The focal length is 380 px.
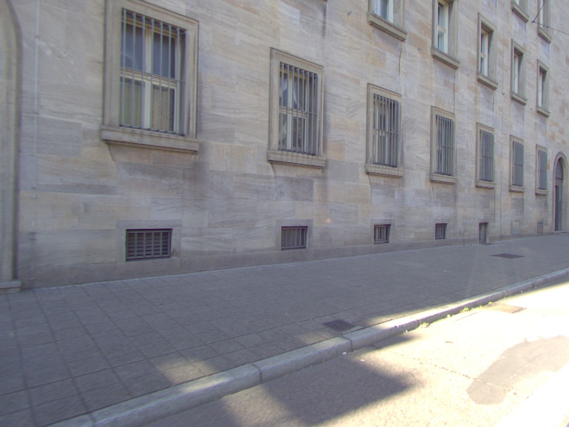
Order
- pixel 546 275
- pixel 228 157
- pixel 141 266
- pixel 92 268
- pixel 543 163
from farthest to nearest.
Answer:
pixel 543 163, pixel 546 275, pixel 228 157, pixel 141 266, pixel 92 268

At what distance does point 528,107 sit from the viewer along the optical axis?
17.8m

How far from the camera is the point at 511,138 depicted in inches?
654

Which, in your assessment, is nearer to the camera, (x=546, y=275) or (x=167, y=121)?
(x=167, y=121)

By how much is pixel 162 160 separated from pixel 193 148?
0.62 meters

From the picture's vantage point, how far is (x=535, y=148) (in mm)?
18362

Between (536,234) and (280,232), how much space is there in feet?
52.5

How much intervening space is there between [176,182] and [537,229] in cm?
1893

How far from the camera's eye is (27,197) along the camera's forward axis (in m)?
5.76

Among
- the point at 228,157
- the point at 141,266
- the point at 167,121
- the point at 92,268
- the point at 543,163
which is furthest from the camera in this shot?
the point at 543,163

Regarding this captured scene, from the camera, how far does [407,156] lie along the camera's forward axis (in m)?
11.7

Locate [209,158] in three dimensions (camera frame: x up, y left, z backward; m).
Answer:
(1.04, 1.48, -7.50)

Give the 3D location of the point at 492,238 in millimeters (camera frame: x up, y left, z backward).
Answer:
(-992, -8583, -15416)

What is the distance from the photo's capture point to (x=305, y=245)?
364 inches

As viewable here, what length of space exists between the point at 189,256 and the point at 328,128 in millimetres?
4638

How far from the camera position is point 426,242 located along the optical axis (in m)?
12.4

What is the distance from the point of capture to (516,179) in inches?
664

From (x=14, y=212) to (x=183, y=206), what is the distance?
254 centimetres

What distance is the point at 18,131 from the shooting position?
18.4 ft

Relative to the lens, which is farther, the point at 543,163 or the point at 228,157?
the point at 543,163

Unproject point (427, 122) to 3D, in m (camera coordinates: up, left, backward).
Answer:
(2.88, -4.74, -12.35)

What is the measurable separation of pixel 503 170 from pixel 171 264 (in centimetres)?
1490

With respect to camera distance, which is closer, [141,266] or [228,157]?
[141,266]
